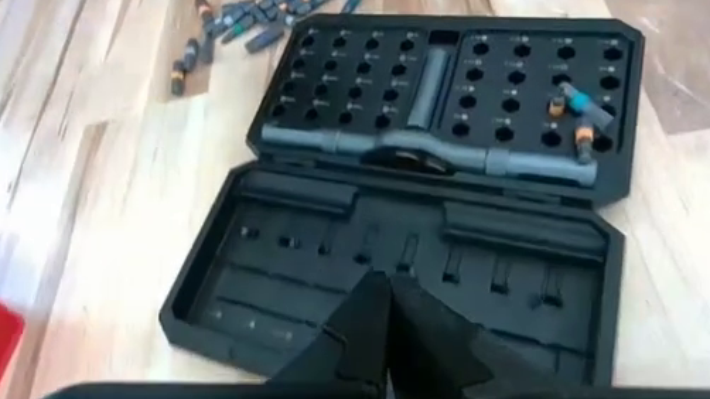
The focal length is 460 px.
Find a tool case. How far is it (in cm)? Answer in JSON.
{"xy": [330, 214], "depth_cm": 20.6}
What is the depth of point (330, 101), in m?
0.227
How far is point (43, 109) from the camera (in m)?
0.317
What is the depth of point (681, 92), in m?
0.198
